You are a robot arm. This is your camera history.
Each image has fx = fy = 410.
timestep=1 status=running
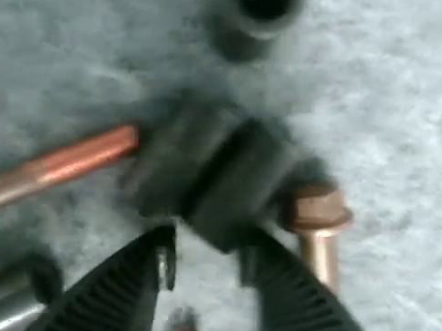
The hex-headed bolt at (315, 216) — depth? Roughly 11.5 centimeters.
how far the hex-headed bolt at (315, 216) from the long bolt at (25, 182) Close to 8.0 centimeters.
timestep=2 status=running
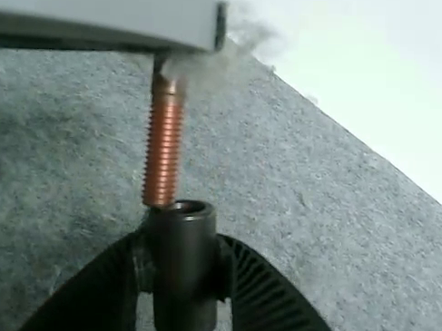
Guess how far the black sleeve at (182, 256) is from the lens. Close to 10.6 centimeters.
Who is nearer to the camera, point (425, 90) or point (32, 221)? Closer: point (32, 221)
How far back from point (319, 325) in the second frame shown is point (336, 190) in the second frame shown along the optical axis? Close to 27.1 centimeters.
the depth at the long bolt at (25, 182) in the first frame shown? The depth is 10.9 centimeters.
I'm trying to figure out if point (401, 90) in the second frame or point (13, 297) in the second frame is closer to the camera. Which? Point (13, 297) in the second frame is nearer the lens.
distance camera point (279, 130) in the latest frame That's 39.3 centimeters.
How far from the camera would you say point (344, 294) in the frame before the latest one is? I'd say 13.0 centimeters.
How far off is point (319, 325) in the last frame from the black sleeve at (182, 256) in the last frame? Somewhere around 3.7 centimeters.
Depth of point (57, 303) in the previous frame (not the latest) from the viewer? Around 8.9 centimeters.
